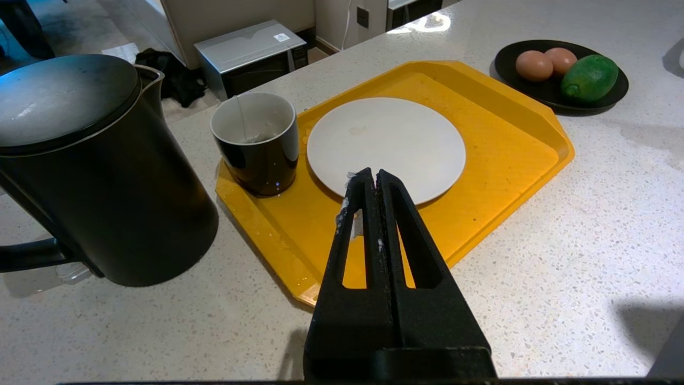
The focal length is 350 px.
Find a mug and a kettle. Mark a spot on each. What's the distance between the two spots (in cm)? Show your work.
Mug: pixel (253, 122), depth ~ 40.6 cm
Kettle: pixel (98, 175), depth ~ 25.3 cm
Difference across the image ~ 10.3 cm
Depth difference = 40.6 - 25.3 = 15.3 cm
Straight-line distance = sqrt(difference across the image**2 + depth difference**2) = sqrt(10.3**2 + 15.3**2) = 18.4 cm
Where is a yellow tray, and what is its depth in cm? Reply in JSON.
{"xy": [519, 146], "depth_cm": 47.8}
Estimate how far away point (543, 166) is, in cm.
45.4
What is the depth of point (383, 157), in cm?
45.3
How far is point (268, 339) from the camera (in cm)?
32.0
